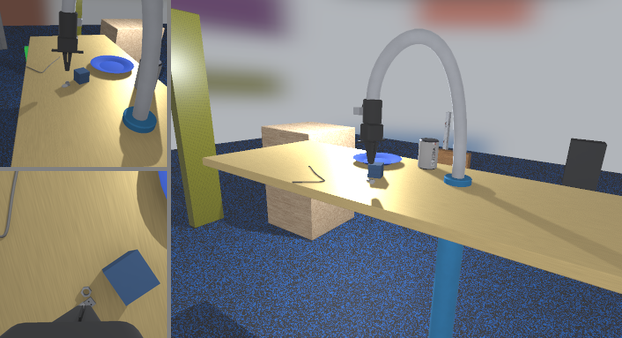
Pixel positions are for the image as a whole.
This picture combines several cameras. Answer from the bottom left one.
For the cube, what's the left/right correction for the gripper (cm)?
Answer:
Right: 5.0cm
find the forward offset of the nut from the fingertips along the gripper's axis
Measure in cm.
Answer:
5.5cm
image from the wrist: is it up or down to get on the cube
Answer:
Up
Teleop check: in the wrist view, should I jog up or down to line up with the nut, and how far (cm)?
Answer:
Up: 0.5cm
Quick check: fingertips to the cube, along the approach axis, how far (cm)?
Answer:
1.2cm
